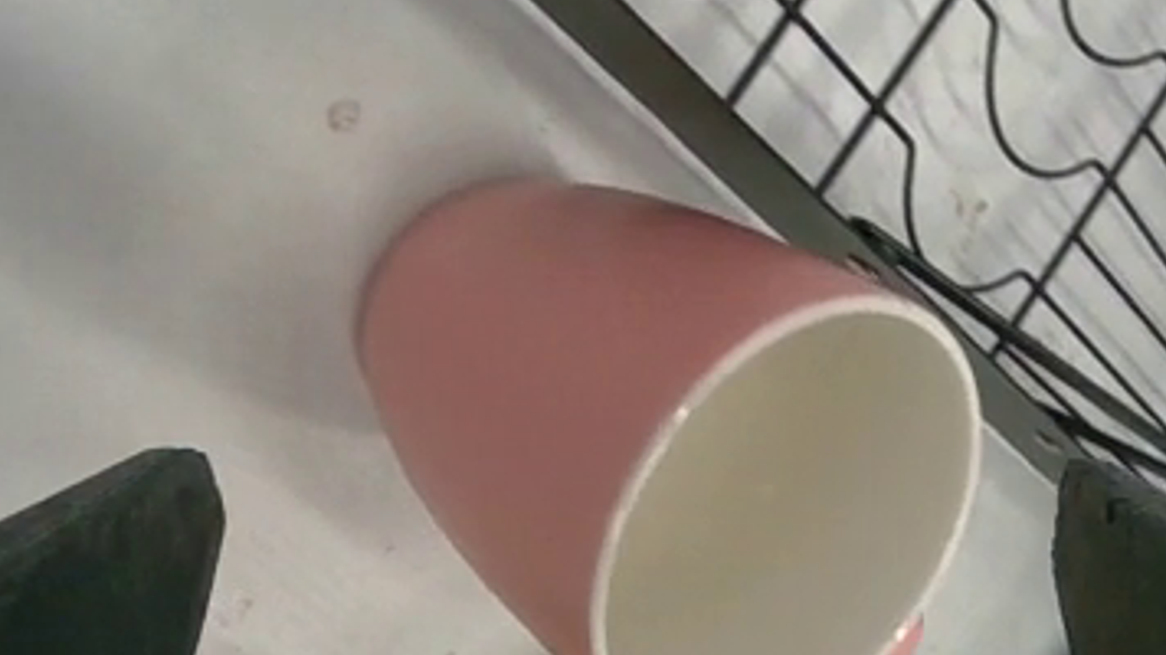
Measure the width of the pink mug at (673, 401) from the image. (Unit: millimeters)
Around 75 mm
